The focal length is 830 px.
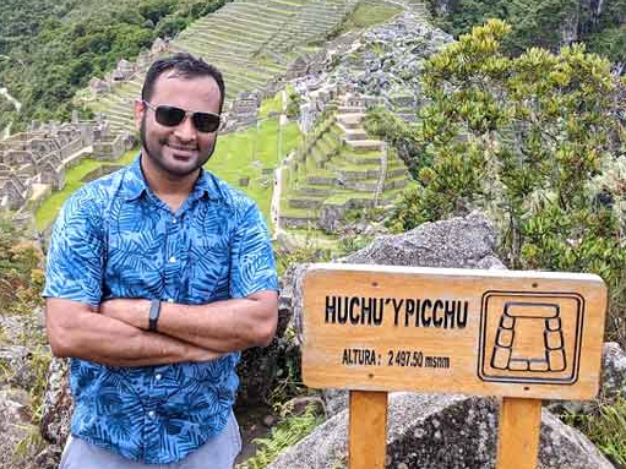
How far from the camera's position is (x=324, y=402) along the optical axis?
315cm

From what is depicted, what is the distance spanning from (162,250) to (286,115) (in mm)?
23840

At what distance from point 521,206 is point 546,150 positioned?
0.97 feet

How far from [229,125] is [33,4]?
5303cm

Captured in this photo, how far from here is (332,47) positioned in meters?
34.8

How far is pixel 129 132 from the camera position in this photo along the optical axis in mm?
28968

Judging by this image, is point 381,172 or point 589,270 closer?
point 589,270

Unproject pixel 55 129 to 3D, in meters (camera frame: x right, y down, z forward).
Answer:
(-8.38, -3.48, 27.93)

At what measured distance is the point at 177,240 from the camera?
1.96 meters

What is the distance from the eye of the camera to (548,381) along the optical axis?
6.31ft

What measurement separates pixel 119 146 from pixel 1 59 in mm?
36306

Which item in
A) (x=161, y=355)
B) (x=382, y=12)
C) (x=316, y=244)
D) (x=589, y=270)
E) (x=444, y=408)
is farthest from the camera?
(x=382, y=12)

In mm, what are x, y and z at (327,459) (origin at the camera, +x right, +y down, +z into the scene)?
(46, 652, 2456)

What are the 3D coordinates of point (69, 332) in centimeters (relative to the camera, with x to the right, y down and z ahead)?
(-52, 21, 186)

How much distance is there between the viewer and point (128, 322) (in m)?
1.88

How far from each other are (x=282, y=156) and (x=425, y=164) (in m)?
18.7

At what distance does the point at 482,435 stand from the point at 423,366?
54 cm

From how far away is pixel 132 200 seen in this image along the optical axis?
196 cm

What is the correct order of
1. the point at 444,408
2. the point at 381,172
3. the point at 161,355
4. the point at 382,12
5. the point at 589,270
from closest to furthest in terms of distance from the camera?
the point at 161,355, the point at 444,408, the point at 589,270, the point at 381,172, the point at 382,12

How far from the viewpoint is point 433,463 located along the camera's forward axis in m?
2.35

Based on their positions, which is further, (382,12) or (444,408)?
(382,12)

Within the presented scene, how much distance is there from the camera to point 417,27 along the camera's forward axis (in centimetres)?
3468
